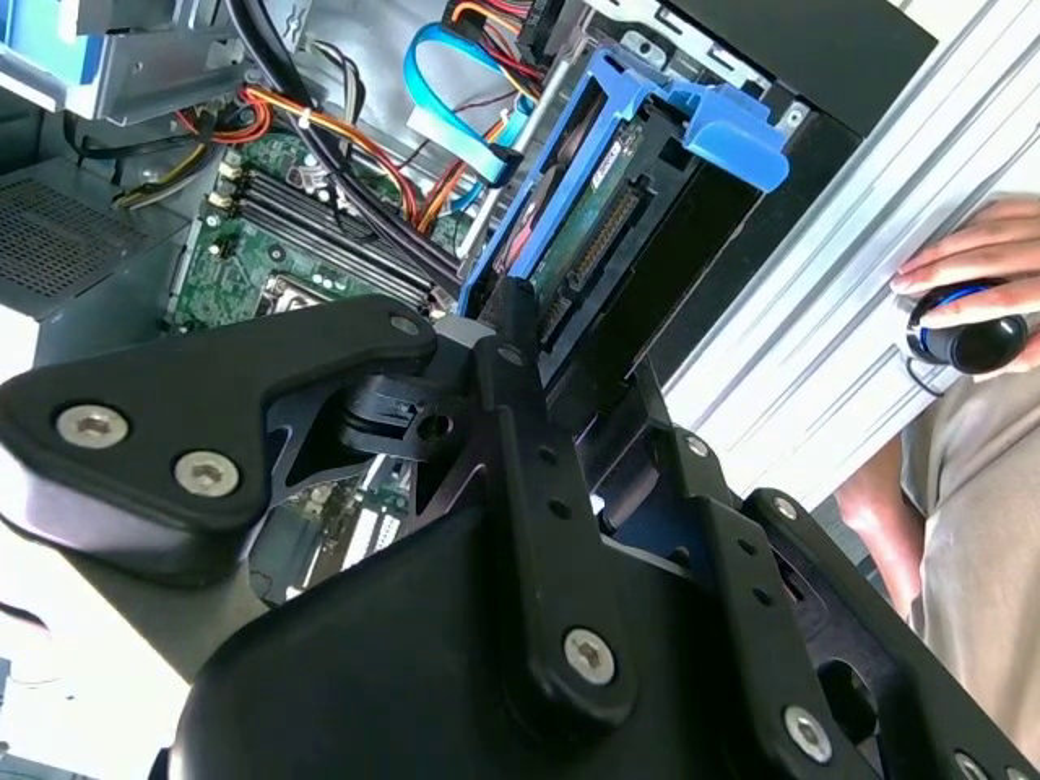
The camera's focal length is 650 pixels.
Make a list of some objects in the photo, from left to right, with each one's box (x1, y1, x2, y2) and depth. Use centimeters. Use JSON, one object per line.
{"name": "green circuit board", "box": [169, 135, 470, 333], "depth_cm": 42.6}
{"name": "orange wire bundle", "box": [176, 93, 273, 145], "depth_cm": 34.7}
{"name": "orange wire bundle", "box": [245, 86, 418, 221], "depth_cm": 30.0}
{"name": "blue ribbon cable", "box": [403, 23, 507, 185], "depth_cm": 21.1}
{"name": "green circuit board", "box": [530, 122, 644, 310], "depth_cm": 15.0}

